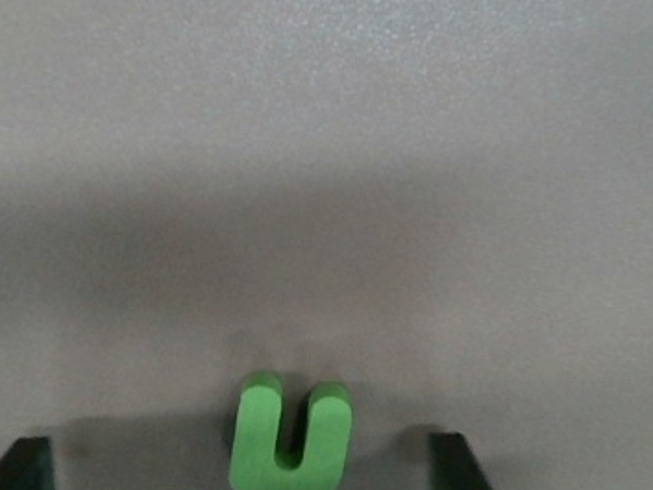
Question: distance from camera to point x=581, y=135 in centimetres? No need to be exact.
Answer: 15

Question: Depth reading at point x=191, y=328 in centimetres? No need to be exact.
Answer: 15

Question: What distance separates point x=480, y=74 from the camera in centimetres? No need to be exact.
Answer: 14

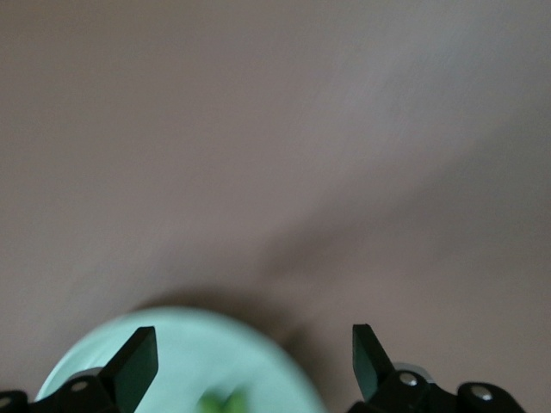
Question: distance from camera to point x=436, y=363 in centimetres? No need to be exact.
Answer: 23

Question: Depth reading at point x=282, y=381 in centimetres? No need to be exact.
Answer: 23

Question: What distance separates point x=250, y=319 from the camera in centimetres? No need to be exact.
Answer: 24

